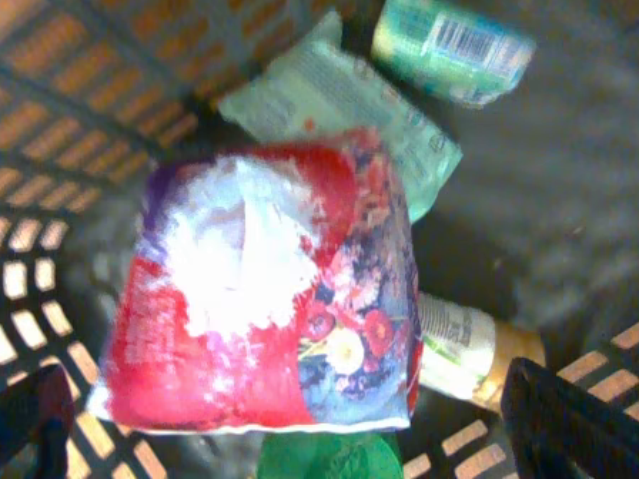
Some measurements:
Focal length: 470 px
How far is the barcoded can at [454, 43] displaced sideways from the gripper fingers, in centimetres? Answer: right 7.9cm
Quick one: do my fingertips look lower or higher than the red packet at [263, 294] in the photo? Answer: lower
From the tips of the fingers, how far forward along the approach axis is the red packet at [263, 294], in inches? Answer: ~2.8in
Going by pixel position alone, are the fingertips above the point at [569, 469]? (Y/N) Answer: Y
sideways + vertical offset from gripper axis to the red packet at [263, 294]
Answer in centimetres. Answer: left 1.0cm and down 2.5cm
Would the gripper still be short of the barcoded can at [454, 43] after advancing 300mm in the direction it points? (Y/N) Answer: N
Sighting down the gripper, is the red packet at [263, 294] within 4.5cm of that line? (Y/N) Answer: Y
